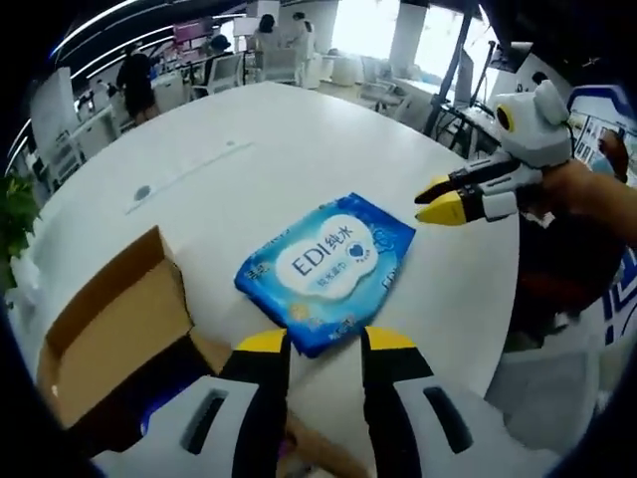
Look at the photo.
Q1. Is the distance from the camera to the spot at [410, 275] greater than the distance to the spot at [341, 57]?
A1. no

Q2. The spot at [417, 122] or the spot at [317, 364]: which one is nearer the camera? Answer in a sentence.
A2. Between the spot at [417, 122] and the spot at [317, 364], the lens is nearest to the spot at [317, 364].

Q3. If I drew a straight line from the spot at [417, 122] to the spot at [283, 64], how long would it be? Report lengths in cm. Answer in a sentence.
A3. The spot at [283, 64] lies at a distance from the spot at [417, 122] of about 185.5 centimetres.

